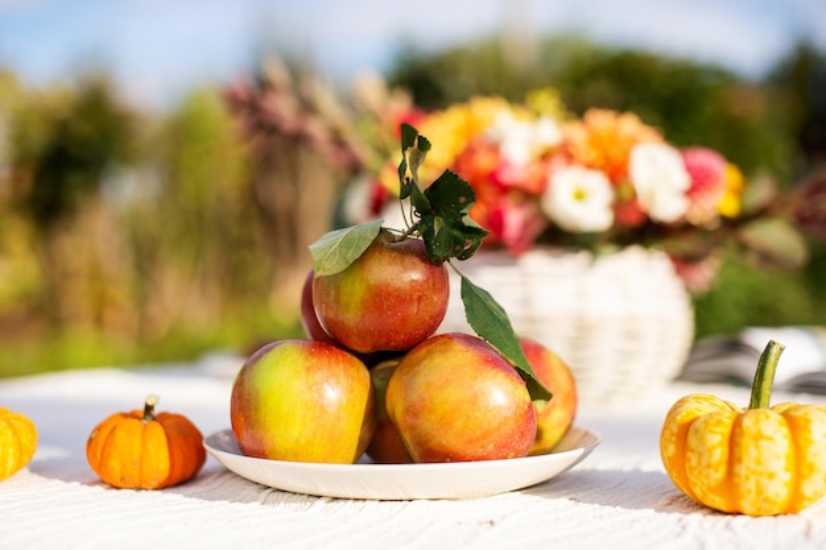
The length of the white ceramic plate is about 7.6 inches.
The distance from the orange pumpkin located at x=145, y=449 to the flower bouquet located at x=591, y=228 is 18.2 inches.
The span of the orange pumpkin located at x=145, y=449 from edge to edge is 2.5 inches.
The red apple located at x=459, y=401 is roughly 3.1 inches across.
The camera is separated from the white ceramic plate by 28.1 inches.
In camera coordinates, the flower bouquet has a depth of 43.7 inches.
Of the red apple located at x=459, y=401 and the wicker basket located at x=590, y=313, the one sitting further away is the wicker basket.
